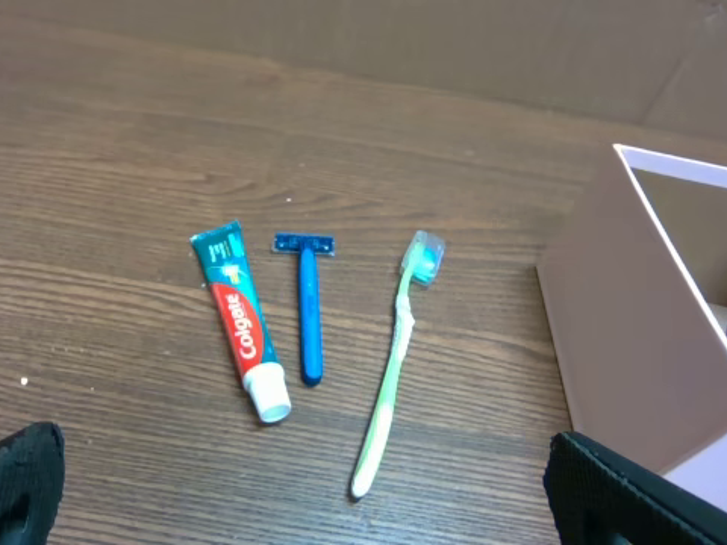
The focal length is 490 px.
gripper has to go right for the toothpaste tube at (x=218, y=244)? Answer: No
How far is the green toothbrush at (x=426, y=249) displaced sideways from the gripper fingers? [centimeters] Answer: Right: 8.2 cm
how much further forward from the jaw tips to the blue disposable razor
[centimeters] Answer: 23.6 cm
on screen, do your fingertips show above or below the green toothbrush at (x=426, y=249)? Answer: Below
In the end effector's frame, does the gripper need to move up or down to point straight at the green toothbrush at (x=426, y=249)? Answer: Down
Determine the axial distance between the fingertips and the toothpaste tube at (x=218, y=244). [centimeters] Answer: 22.3 cm
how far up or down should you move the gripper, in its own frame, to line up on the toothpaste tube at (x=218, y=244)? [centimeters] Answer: Down: 5.1 cm
